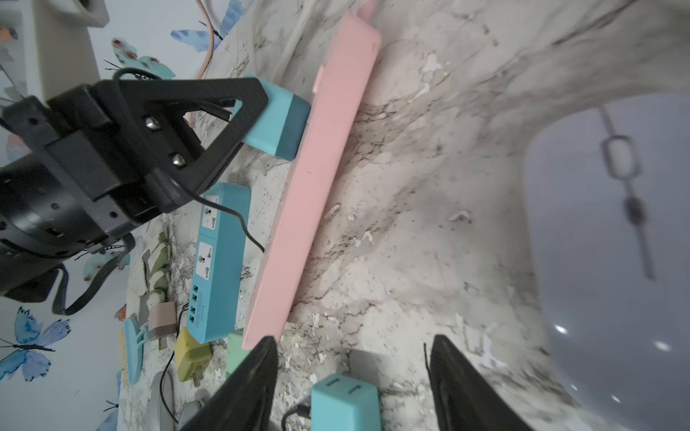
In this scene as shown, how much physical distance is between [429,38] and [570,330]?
162 millimetres

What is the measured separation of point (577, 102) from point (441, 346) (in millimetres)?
116

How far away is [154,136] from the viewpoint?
125mm

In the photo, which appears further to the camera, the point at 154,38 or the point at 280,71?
the point at 154,38

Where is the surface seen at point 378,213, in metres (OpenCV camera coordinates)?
(0.022, 0.000, 0.165)

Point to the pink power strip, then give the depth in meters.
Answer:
[318,179], 0.158 meters

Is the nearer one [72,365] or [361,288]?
[361,288]

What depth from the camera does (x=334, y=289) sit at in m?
0.18

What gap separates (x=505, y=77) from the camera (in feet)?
0.41

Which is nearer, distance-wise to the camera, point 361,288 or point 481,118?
point 481,118

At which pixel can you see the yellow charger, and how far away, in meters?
[192,360], 0.273 meters

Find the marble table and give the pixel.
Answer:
[410,186]

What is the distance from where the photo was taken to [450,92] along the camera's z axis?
143 mm

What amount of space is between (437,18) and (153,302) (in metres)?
0.52

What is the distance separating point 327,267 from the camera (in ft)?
0.62

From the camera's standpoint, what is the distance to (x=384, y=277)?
159mm

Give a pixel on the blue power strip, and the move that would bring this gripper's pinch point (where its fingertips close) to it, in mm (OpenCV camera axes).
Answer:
(220,260), offset (-131, -6, 154)

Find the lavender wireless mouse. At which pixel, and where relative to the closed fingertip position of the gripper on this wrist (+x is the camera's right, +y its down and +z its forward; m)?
(617, 260), offset (0.093, -0.036, -0.012)

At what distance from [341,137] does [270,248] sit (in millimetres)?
84

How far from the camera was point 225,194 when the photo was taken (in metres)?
0.25

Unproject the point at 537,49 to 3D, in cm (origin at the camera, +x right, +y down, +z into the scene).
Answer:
(9.4, -7.6, 11.9)

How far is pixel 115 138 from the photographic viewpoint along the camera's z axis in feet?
0.39

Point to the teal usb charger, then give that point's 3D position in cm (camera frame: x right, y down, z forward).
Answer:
(277,126), at (-4.3, -5.1, 14.9)
